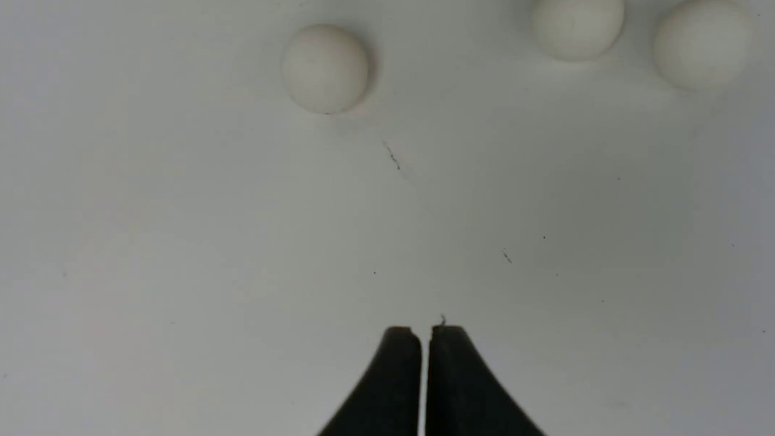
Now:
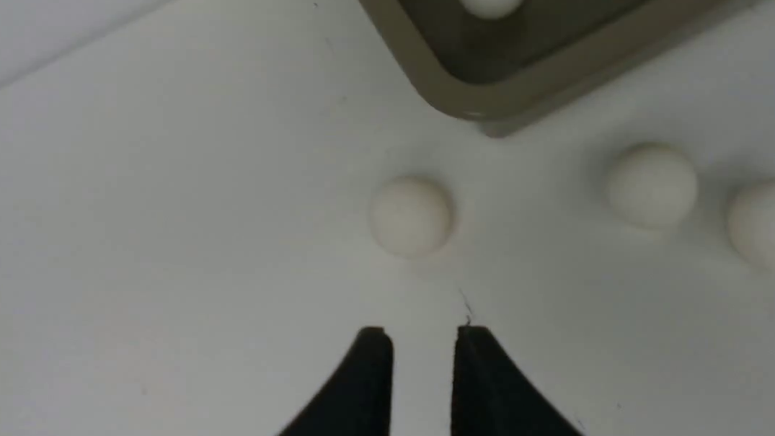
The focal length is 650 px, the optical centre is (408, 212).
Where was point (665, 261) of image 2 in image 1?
[593, 95]
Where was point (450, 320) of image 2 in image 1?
[378, 175]
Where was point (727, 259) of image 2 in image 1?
[655, 86]
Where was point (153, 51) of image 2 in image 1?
out of view
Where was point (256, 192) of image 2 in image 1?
[160, 59]
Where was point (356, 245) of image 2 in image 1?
[274, 107]
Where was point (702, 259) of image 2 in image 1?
[631, 89]
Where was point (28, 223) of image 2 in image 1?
out of view
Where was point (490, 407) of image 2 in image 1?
on the gripper
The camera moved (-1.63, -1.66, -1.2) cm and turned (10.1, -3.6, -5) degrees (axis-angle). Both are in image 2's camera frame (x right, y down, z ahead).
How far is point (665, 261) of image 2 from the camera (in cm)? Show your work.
Same point in image 1: (593, 95)
Lens distortion: small
With the camera's turn undone = (593, 95) rotated by (-10.1, 3.6, 5) degrees = (640, 228)
Disparity in y = 228 - 261 = -33 px
Pixels from centre = 228 - 212 = 16 px
Depth = (focal length * move down - pixels from centre * move ahead) / disparity = (650 * (-1.66) - 16 * (-1.2)) / (-33) = (-1079 - (-19.2)) / (-33) = -1059.8 / (-33) = 32.1 cm
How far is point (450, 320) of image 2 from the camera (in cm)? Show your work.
Same point in image 1: (378, 175)
Lens distortion: small
With the camera's turn undone = (378, 175) rotated by (-10.1, 3.6, 5) degrees = (417, 289)
Disparity in x = 417 - 450 = -33 px
Pixels from centre = 417 - 408 = 9 px
Depth = (focal length * move right - pixels from centre * move ahead) / disparity = (650 * (-1.63) - 9 * (-1.2)) / (-33) = (-1059.5 - (-10.8)) / (-33) = -1048.7 / (-33) = 31.8 cm
